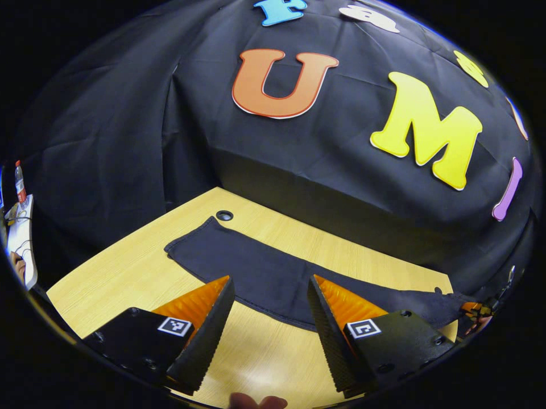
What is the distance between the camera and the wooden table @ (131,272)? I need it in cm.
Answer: approx. 28.0 centimeters
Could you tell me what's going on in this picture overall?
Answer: A wide, round fisheye view shows a gripper with two orange-lined fingers over a light wooden table. A dark piece of fabric lies across the table, and a black curtain behind it is decorated with big colourful letters.
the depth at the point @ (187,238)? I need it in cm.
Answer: approx. 39.9 centimeters
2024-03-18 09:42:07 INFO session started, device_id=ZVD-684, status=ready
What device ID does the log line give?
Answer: ZVD-684
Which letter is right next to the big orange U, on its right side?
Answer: The yellow M is to the right of the orange U.
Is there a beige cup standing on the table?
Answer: No, there is no beige cup on the table.
